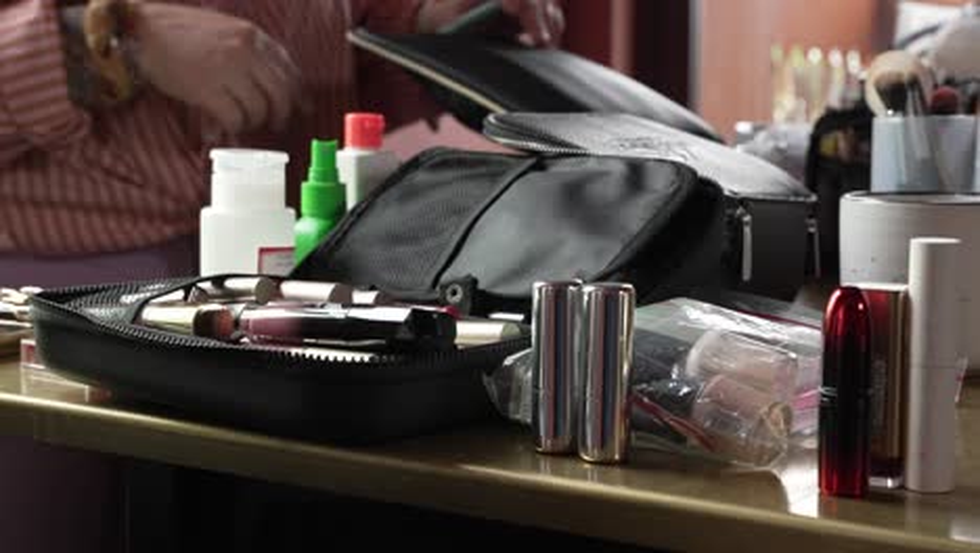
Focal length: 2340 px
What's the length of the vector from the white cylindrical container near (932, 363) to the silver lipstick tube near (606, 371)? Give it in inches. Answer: 5.5 inches
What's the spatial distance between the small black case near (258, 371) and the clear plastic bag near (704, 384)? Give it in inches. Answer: 7.7 inches
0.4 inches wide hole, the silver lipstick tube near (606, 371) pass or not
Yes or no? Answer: no
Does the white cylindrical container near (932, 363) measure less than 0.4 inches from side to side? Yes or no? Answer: no
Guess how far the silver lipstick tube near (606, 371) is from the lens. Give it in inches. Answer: 39.4 inches
